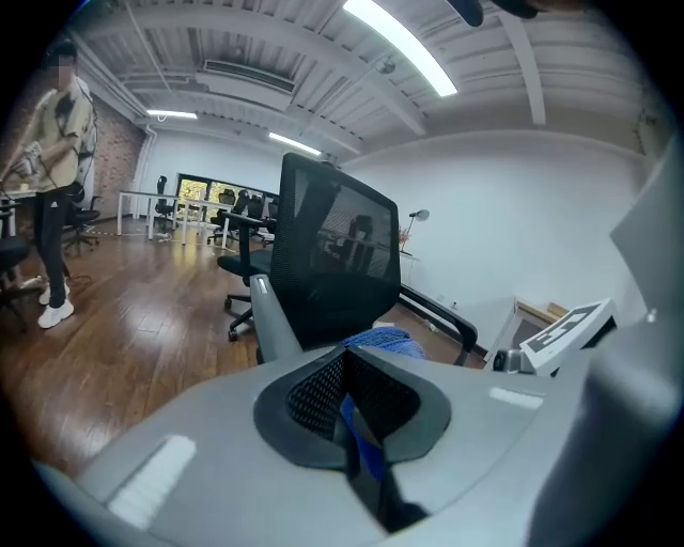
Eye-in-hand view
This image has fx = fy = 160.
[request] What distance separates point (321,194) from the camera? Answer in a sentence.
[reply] It's roughly 0.4 m from the lens.
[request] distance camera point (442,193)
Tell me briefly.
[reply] Approximately 1.9 m.
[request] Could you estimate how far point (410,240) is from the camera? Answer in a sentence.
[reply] I'd estimate 2.3 m.
